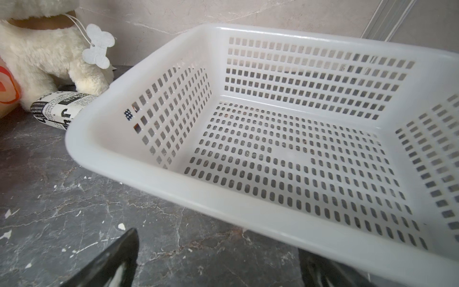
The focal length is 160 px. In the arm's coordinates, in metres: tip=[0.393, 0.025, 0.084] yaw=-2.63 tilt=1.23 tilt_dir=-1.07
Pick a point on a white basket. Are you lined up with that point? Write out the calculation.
White basket: pixel (295, 134)
Where the gripper would land if lowered straight down: (220, 259)
Gap right in the picture ≈ 0.106 m
Gap up in the picture ≈ 0.142 m
Picture right, in the arm's axes = (cos(yaw), sin(yaw)) = (cos(-2.63), sin(-2.63)) = (-0.872, -0.490)
Picture up, in the arm's axes = (-sin(yaw), cos(yaw)) = (0.490, -0.872)
Move = gap right × picture right + gap up × picture up = 0.106 × (-0.872, -0.490) + 0.142 × (0.490, -0.872) = (-0.023, -0.176) m
New position = tip + move = (0.393, 0.025) + (-0.023, -0.176) = (0.370, -0.151) m
Length of the move = √((-0.023)² + (-0.176)²) = 0.177 m
Lined up (within 0.02 m)? 0.177 ≥ 0.02, so no
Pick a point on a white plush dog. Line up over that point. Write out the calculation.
White plush dog: pixel (40, 55)
Where the gripper would land if lowered straight down: (220, 259)
Gap right in the picture ≈ -0.257 m
Gap up in the picture ≈ 0.208 m
Picture right, in the arm's axes = (cos(yaw), sin(yaw)) = (cos(-2.63), sin(-2.63)) = (-0.872, -0.490)
Picture up, in the arm's axes = (-sin(yaw), cos(yaw)) = (0.490, -0.872)
Move = gap right × picture right + gap up × picture up = -0.257 × (-0.872, -0.490) + 0.208 × (0.490, -0.872) = (0.326, -0.055) m
New position = tip + move = (0.393, 0.025) + (0.326, -0.055) = (0.719, -0.030) m
Length of the move = √(0.326² + (-0.055)²) = 0.331 m
Already lined up (within 0.02 m)? 0.331 ≥ 0.02, so no
